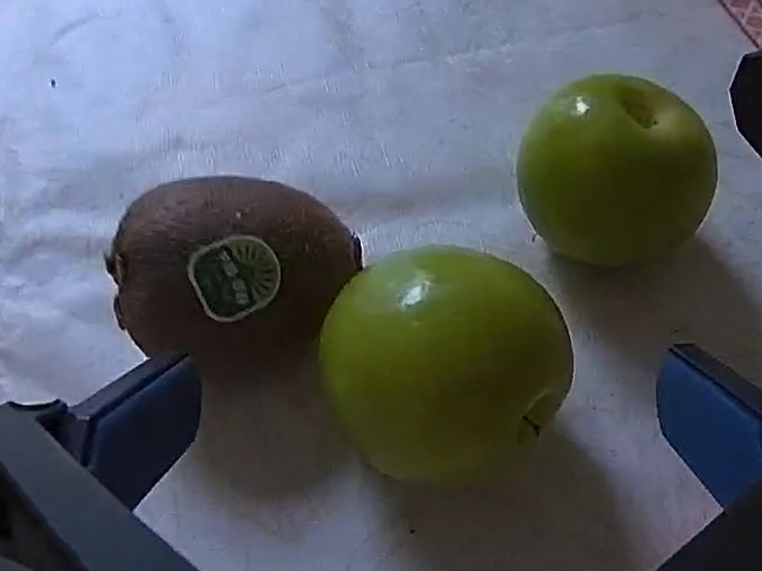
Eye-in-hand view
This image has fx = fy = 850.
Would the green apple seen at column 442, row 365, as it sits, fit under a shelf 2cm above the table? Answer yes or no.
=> no
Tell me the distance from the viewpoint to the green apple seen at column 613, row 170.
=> 21.1cm
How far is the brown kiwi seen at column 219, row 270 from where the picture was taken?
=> 19.1cm
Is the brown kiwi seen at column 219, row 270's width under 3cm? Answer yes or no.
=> no
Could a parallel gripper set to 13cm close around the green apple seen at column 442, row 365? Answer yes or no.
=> yes
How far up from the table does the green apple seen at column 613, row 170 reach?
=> 4.7cm
